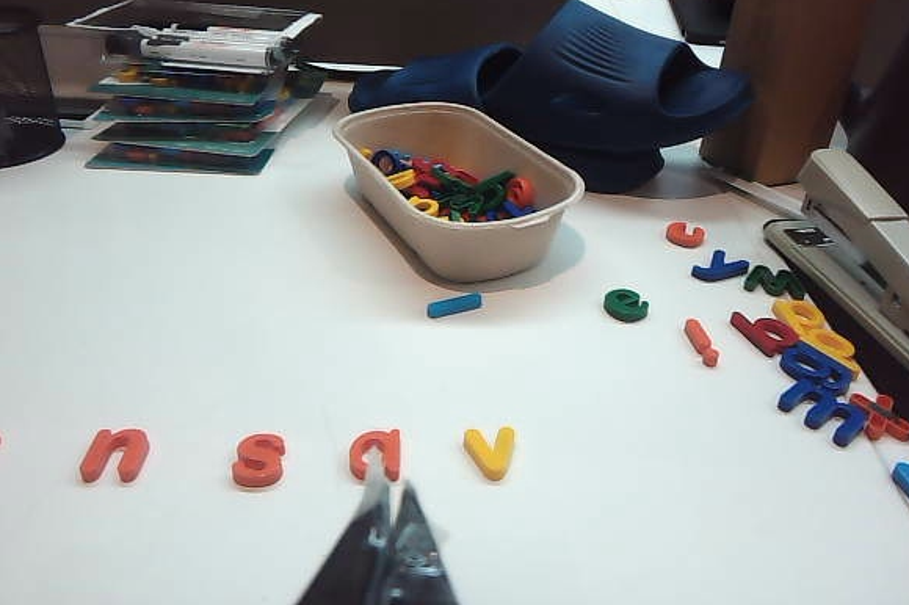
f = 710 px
Prompt: the depth at the stapler at (854, 243) in mm?
Response: Approx. 401 millimeters

Prompt: If I wanted my jaws lined up with the stapler at (854, 243), how far would I slide sideways in mm?
Response: Right by 225 millimeters

